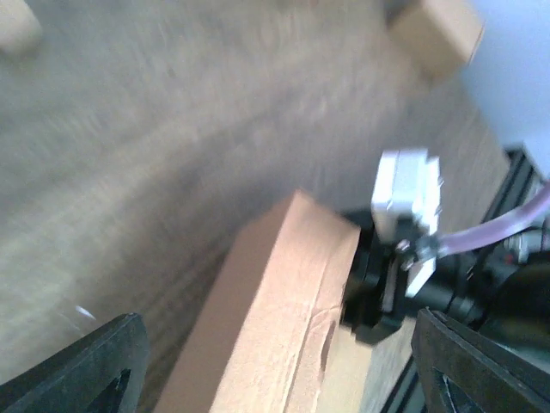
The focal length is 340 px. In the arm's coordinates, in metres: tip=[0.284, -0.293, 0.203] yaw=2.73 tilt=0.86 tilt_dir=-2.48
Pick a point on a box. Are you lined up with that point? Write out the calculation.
Box: pixel (268, 348)
Where the gripper would land, going straight down: (160, 319)
Error right in the image ≈ 0.035 m
Error up in the image ≈ -0.012 m
Image right, in the arm's axes = (cos(yaw), sin(yaw)) = (cos(2.73), sin(2.73)) = (-0.916, 0.400)
Image up, in the arm's axes = (-sin(yaw), cos(yaw)) = (-0.400, -0.916)
Move = error right · image right + error up · image up = 0.035 · (-0.916, 0.400) + (-0.012) · (-0.400, -0.916) = (-0.027, 0.025) m
New position = tip + move = (0.284, -0.293) + (-0.027, 0.025) = (0.257, -0.268) m
Length of the move = √((-0.027)² + 0.025²) = 0.037 m
Lined up (within 0.02 m)? 0.037 ≥ 0.02, so no
